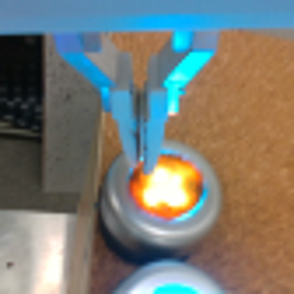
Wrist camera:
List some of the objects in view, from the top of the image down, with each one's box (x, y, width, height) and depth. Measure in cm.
black keyboard: [0, 35, 42, 98], 171.9 cm
round silver metal container: [102, 140, 118, 119], 18.8 cm
round silver metal container: [112, 262, 112, 32], 16.8 cm

